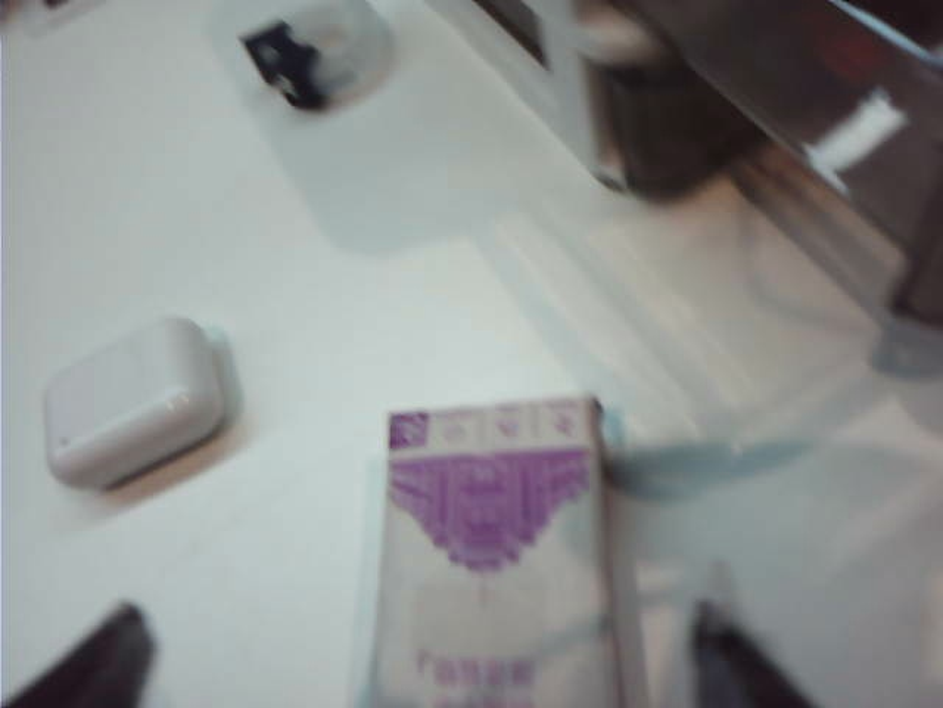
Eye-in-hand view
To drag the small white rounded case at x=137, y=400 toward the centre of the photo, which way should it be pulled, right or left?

right

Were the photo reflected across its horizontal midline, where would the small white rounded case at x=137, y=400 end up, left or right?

left

